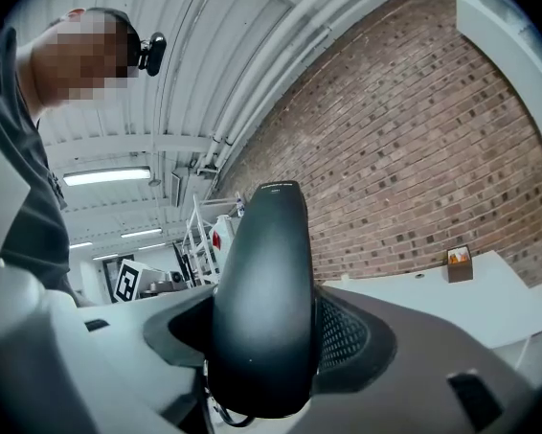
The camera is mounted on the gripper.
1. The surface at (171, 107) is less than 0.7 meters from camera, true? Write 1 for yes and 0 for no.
0
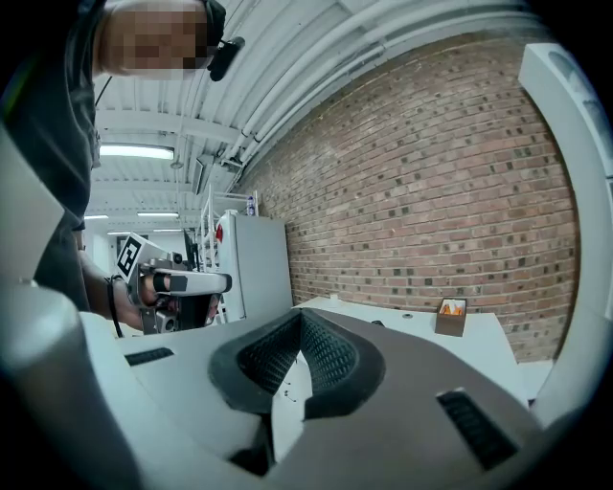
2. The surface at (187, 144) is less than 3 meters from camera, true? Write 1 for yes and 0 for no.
1
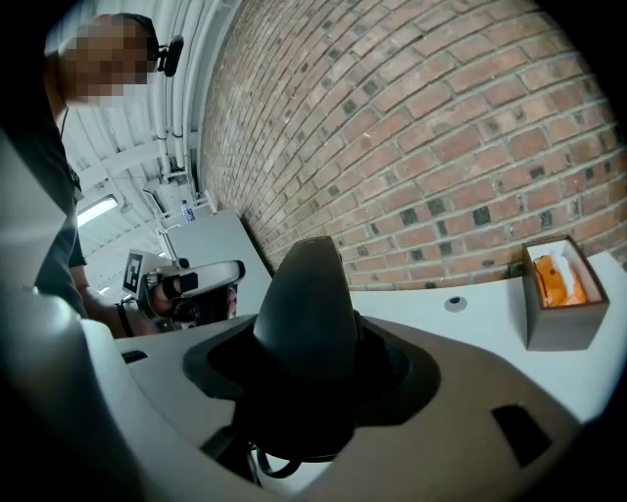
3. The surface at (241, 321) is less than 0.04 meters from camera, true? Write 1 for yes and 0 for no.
0
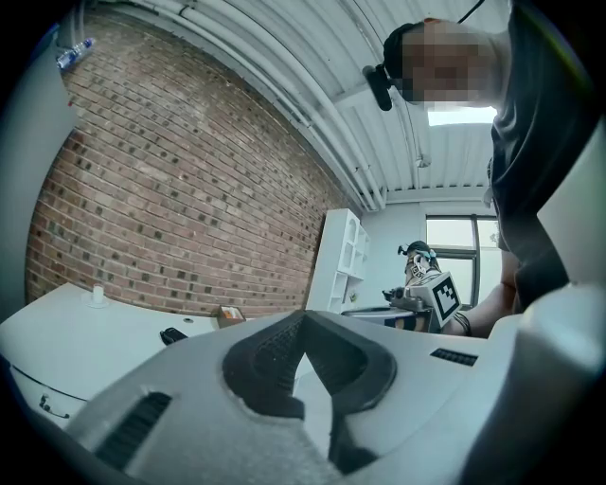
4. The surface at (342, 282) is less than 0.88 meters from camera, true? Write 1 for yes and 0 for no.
0
